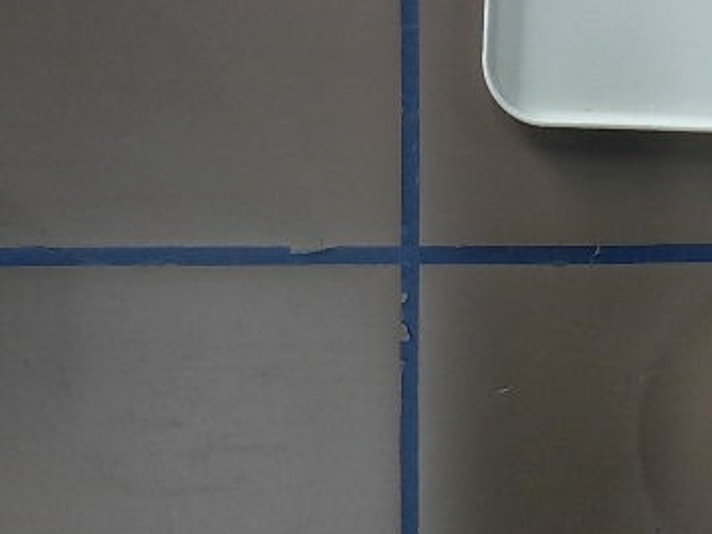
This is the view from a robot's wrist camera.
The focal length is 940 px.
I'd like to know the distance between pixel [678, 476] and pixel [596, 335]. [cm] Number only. 9.1
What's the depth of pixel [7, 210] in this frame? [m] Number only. 0.522
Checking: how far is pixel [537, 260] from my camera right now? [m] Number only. 0.500
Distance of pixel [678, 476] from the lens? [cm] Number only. 50.0
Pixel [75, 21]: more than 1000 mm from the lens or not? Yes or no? No
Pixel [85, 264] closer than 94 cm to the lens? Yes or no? Yes
